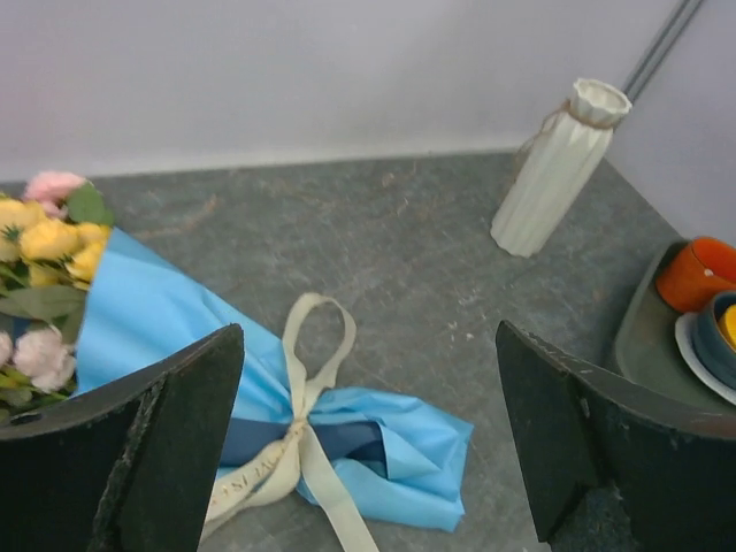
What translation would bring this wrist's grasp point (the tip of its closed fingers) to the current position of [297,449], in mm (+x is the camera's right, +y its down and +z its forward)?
(-64, 127, 231)

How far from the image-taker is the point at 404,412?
417mm

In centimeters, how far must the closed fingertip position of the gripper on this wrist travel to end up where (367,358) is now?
36.7

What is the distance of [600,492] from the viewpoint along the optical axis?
8.1 centimetres

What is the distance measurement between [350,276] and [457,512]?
0.300 metres

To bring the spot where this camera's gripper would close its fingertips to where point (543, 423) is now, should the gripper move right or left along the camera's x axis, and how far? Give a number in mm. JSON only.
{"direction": "right", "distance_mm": 43}

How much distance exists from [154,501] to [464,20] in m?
0.719

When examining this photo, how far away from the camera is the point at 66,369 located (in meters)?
0.387

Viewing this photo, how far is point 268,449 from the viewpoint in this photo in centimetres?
37.0

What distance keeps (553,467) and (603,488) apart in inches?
0.90

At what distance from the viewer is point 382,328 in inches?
21.18

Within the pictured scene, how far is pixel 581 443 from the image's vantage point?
0.089 meters

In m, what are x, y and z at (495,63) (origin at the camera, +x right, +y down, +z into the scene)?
(0.196, -0.348, 0.725)

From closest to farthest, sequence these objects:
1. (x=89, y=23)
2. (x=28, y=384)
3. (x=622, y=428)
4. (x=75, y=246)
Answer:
(x=622, y=428) < (x=28, y=384) < (x=75, y=246) < (x=89, y=23)

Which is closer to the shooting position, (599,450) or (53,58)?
(599,450)

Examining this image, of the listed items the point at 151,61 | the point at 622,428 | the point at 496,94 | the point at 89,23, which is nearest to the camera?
the point at 622,428

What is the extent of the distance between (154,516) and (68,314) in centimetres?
38.2

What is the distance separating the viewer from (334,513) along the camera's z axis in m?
0.381

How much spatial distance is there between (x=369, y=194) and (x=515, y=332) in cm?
57.7

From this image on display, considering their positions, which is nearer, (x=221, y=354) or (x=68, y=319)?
(x=221, y=354)

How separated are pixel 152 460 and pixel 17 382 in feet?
1.290

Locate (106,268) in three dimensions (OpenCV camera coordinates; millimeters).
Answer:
(-225, -8, 375)

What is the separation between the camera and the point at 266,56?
0.586m

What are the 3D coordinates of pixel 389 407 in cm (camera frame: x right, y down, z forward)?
(1.4, 12.1, 42.0)

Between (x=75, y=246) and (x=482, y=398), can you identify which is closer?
(x=75, y=246)

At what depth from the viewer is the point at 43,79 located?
1.692 feet

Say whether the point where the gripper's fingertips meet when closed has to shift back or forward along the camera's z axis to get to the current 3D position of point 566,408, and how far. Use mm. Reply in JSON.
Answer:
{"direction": "back", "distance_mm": 54}
